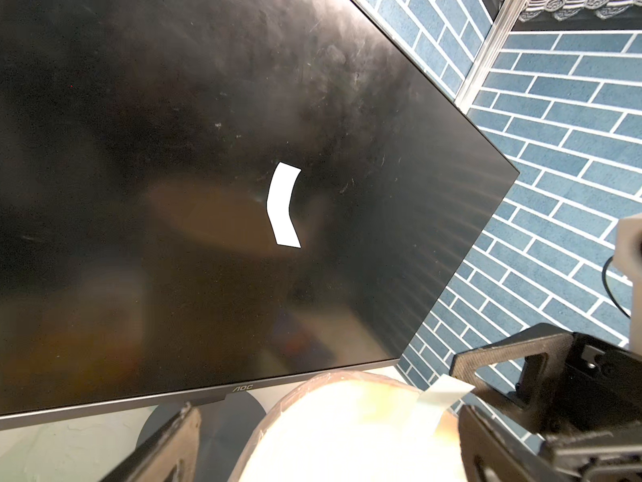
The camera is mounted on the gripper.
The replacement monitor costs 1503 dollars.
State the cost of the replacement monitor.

The replacement monitor costs 1503 dollars.

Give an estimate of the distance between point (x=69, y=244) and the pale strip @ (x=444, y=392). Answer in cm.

24.0 centimetres

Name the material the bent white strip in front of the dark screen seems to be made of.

Paper or thin plastic

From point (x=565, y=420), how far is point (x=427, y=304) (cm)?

29.3 centimetres

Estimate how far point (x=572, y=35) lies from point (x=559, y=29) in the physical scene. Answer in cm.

3.2 centimetres

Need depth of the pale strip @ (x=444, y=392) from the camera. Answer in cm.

14.0 centimetres

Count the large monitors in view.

There is one large monitor.

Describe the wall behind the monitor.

The wall has a blue brick pattern with white lines between the bricks.

